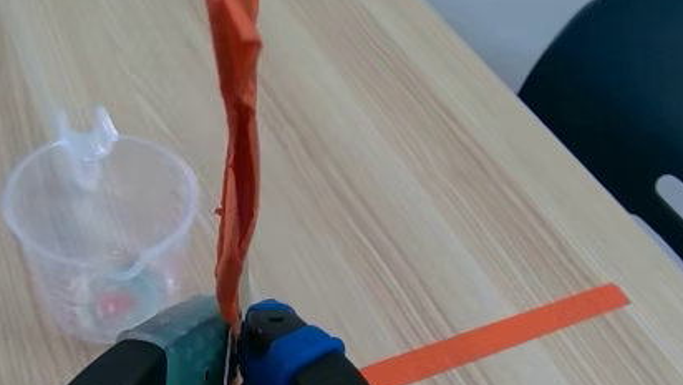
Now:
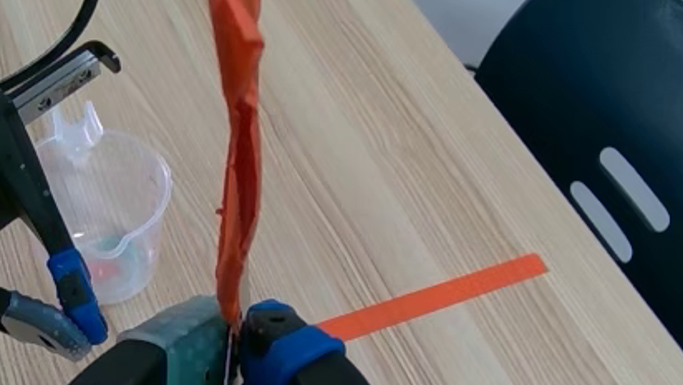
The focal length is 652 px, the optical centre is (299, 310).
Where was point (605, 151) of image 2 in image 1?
[663, 179]
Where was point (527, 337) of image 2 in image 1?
[617, 379]
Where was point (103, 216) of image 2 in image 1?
[115, 243]
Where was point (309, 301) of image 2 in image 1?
[357, 337]
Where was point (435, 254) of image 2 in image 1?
[499, 285]
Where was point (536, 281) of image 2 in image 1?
[618, 314]
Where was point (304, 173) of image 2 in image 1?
[343, 197]
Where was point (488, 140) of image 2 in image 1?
[544, 162]
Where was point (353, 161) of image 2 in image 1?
[398, 184]
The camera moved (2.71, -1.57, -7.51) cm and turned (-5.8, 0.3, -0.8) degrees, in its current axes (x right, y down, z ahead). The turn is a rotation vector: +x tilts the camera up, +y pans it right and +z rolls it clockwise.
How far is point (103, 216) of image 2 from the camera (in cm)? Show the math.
Same point in image 1: (115, 243)
Lens distortion: small
Without the rotation = (115, 243) rotated by (5.8, -0.3, 0.8) degrees = (110, 173)
Parallax in y = 173 − 216 = -43 px
Pixels from centre = 173 − 310 = -137 px
Depth = (focal length × move down − pixels from centre × move ahead) ÷ parallax = (652 × (-1.57) − (-137) × (-7.51)) ÷ (-43) = (-1023.64 − 1028.87) ÷ (-43) = -2052.51 ÷ (-43) = 47.7 cm
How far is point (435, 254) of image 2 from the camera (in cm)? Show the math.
Same point in image 1: (499, 285)
Lens distortion: small
Without the rotation = (499, 285) rotated by (5.8, -0.3, 0.8) degrees = (498, 221)
Parallax in x = 498 − 435 = 63 px
Pixels from centre = 498 − 299 = 199 px
Depth = (focal length × move right − pixels from centre × move ahead) ÷ parallax = (652 × 2.71 − 199 × (-7.51)) ÷ 63 = (1766.92 − (-1494.49)) ÷ 63 = 3261.41 ÷ 63 = 51.8 cm
